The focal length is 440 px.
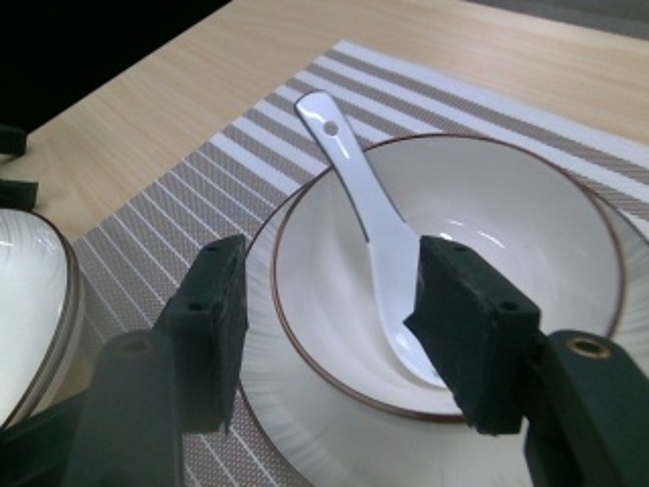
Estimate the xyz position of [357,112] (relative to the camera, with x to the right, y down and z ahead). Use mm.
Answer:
(23, -94, 319)

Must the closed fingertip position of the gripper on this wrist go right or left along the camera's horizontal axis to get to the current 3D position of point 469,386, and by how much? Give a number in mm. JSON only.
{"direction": "right", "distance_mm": 26}

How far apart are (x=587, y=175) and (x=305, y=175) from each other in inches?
6.42

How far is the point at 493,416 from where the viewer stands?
7.9 cm

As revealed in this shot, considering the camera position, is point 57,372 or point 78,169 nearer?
point 57,372

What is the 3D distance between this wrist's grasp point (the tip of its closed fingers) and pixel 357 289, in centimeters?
8.8

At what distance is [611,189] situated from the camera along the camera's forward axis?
0.247 meters

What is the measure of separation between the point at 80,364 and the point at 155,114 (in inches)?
8.62

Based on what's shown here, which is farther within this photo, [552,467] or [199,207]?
[199,207]

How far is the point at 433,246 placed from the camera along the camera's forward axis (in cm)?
9.7

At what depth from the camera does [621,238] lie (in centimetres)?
19.6

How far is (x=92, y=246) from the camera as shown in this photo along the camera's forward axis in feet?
0.940

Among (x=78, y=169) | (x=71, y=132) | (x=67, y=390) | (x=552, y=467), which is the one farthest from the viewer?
(x=71, y=132)

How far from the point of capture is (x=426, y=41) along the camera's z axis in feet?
1.168

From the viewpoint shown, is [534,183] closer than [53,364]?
Yes

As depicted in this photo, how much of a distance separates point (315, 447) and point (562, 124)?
0.239 meters

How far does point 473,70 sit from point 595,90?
7.8cm

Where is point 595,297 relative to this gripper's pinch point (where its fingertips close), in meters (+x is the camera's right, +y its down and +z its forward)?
(0.082, 0.010, 0.028)

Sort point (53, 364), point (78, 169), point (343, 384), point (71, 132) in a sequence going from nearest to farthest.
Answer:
1. point (343, 384)
2. point (53, 364)
3. point (78, 169)
4. point (71, 132)

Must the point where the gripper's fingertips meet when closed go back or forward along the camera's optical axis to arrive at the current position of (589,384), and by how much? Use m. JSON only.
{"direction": "back", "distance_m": 0.051}

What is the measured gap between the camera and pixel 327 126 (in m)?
0.183

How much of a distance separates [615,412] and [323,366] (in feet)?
0.306

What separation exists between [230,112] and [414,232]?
0.219 metres

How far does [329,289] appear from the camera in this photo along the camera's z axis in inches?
7.70

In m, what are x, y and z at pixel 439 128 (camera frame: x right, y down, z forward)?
(0.075, -0.076, 0.296)

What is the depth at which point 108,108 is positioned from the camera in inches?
15.12

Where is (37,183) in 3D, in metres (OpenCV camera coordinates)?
(-0.213, -0.045, 0.311)
